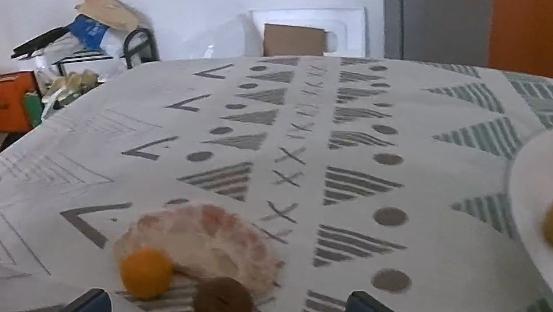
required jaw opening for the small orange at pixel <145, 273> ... 2.6 centimetres
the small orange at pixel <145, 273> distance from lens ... 19.9 centimetres
